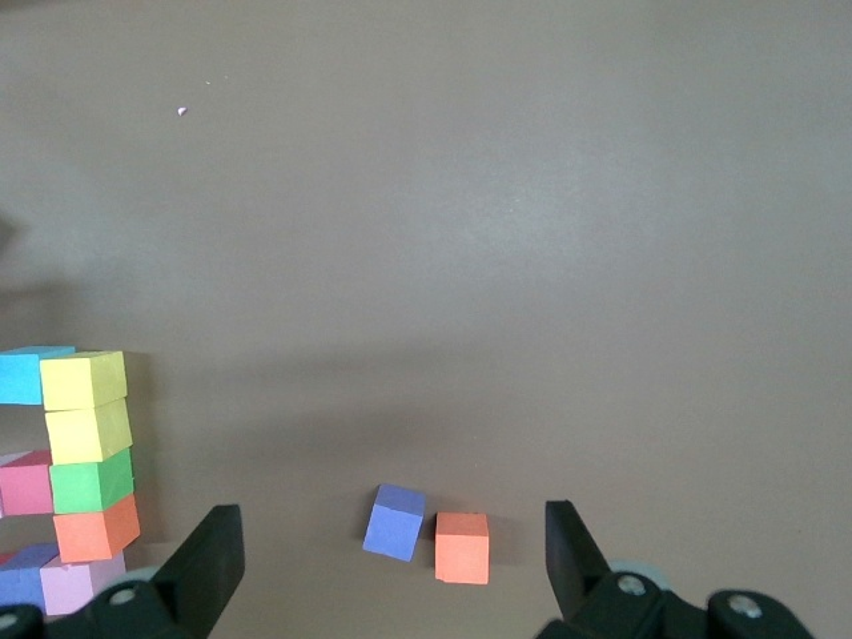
**Question:** To drag the green block seen at column 89, row 486 away from the orange block seen at column 462, row 531, should I pull it leftward in the picture?
**Answer:** yes

**Question:** From the camera's view, which side of the orange block seen at column 462, row 531 faces away from the yellow block seen at column 81, row 380, left or right, so a sideways reach there won't hit the yellow block seen at column 81, row 380?
**Answer:** right

